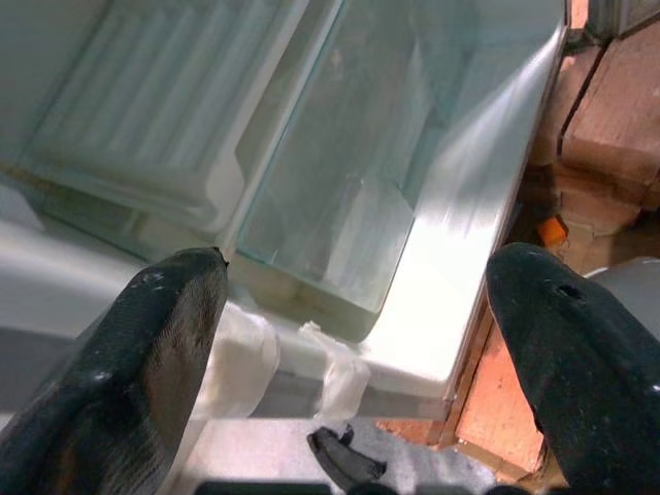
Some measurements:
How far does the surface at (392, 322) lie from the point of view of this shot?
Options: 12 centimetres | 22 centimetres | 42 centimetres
42 centimetres
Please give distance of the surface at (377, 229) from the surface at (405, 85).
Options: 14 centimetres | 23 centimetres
14 centimetres
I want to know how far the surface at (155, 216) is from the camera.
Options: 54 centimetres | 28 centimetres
28 centimetres
